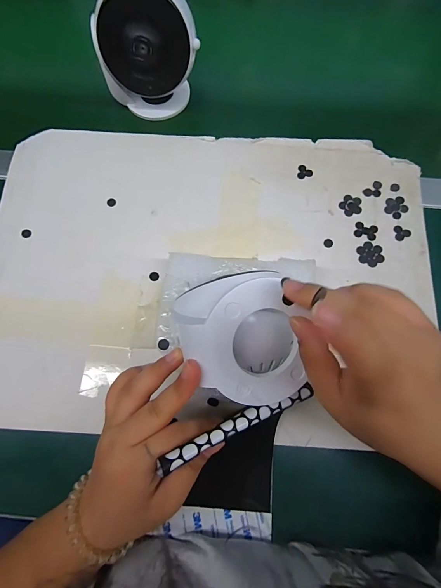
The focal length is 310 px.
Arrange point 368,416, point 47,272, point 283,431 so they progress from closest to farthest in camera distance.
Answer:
point 368,416, point 283,431, point 47,272

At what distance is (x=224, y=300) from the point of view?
194 mm

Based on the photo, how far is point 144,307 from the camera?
32.4cm

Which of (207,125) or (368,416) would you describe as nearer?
(368,416)

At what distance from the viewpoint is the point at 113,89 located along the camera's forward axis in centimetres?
38.9

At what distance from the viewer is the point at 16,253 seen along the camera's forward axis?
34.9 cm

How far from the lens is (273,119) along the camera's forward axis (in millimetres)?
1182

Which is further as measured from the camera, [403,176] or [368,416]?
[403,176]

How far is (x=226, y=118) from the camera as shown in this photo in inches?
47.19

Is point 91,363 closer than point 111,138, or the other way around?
point 91,363

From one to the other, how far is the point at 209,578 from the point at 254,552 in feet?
0.13

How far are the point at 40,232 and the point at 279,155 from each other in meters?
0.30

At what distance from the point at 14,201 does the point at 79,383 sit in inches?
9.05

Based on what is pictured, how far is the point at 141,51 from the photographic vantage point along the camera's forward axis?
32.7 centimetres

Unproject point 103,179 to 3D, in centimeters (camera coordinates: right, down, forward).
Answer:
(-14.0, -13.7, 37.1)

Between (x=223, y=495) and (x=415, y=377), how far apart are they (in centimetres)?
21.6

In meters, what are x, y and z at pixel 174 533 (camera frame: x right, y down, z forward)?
(-0.041, 0.212, 0.274)

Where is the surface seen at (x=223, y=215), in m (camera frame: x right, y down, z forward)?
(0.004, -0.091, 0.358)

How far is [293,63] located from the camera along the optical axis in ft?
3.46

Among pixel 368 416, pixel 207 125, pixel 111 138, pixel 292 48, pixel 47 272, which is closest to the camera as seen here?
pixel 368 416

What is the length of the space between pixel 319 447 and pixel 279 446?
0.04m

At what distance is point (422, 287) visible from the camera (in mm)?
334

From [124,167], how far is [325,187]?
0.798ft
